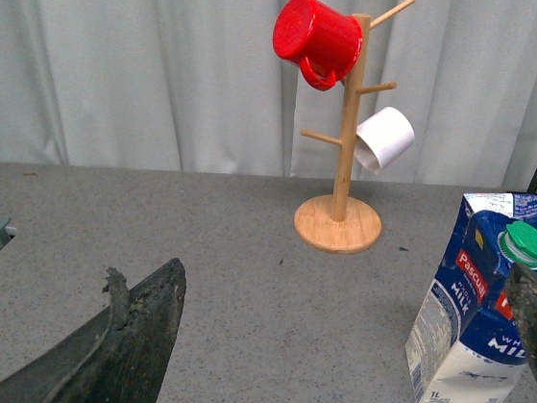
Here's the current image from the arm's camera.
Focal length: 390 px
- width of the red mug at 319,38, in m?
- Best guess: 0.092 meters.
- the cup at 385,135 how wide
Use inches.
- Around 2.5 inches, I'd say.
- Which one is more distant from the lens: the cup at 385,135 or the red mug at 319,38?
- The cup sits farther back.
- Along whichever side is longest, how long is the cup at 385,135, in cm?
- Roughly 8.9 centimeters.
